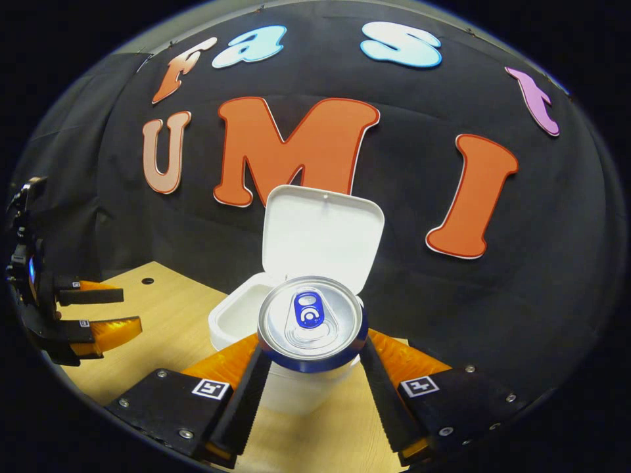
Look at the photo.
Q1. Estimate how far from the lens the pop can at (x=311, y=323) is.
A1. 0.102 m.

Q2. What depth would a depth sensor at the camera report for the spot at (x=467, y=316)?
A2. 0.435 m.

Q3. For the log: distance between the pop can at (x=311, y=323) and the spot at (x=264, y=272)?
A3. 0.294 m.

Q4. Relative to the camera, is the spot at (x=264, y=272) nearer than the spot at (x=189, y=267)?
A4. Yes.

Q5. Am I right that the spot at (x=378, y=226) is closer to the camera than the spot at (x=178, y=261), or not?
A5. Yes.

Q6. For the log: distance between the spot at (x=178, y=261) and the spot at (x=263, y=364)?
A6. 0.767 m.

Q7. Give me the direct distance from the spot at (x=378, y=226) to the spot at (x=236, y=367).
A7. 0.278 m.

